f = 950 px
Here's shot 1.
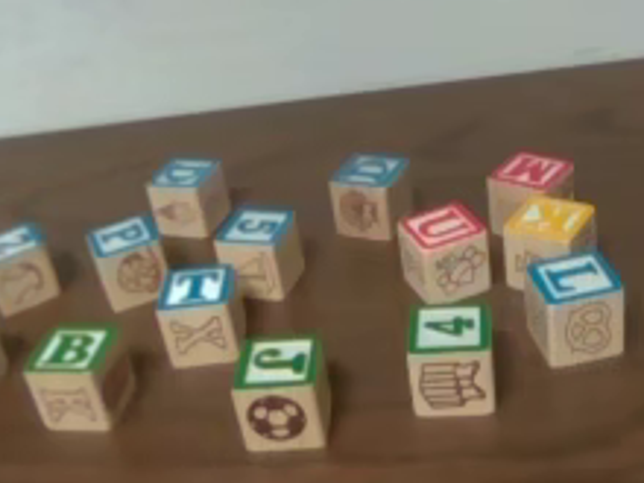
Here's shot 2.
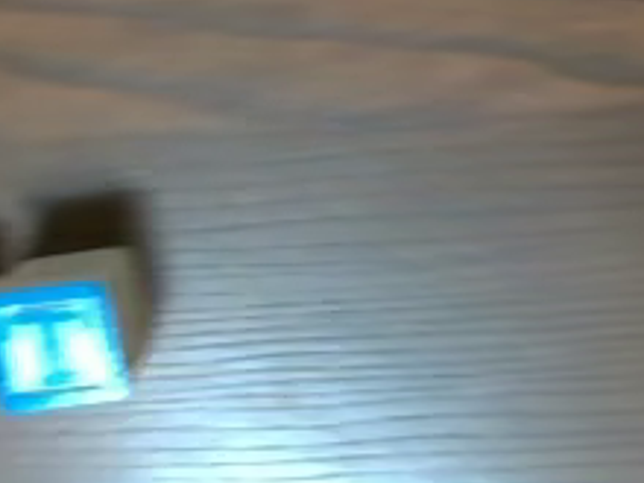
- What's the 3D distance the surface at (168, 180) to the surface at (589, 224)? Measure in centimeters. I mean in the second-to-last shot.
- 20.8 cm.
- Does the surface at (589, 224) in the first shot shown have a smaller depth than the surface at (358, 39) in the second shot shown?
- No.
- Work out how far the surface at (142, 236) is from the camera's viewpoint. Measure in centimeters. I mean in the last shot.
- 24.9 cm.
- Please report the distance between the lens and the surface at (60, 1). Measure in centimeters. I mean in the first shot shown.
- 59.8 cm.
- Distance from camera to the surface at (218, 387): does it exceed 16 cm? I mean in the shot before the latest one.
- Yes.
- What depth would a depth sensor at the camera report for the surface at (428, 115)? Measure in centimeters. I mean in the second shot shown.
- 23.7 cm.
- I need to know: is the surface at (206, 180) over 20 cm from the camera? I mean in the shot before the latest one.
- Yes.
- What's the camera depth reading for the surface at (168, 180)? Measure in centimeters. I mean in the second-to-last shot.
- 47.9 cm.
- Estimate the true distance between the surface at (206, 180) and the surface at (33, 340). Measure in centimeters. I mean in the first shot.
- 11.5 cm.
